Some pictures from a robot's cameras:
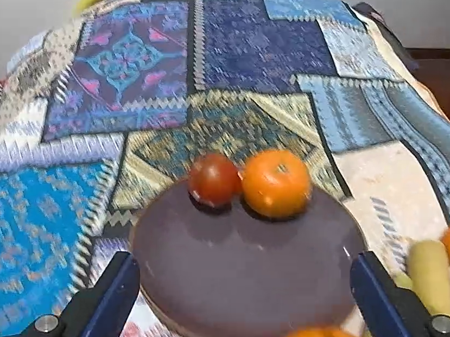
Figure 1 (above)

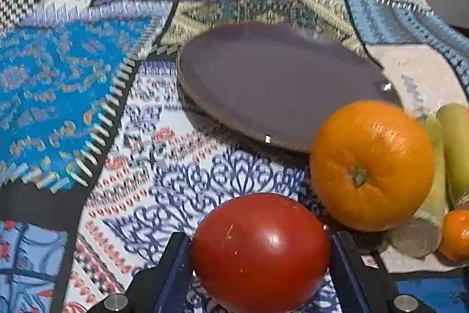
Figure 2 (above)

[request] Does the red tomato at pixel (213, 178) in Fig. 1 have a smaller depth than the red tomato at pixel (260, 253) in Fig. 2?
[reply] No
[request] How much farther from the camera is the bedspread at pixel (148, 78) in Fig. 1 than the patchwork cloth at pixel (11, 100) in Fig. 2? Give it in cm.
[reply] 21.8 cm
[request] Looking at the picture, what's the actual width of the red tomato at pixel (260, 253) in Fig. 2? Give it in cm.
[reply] 4.6 cm
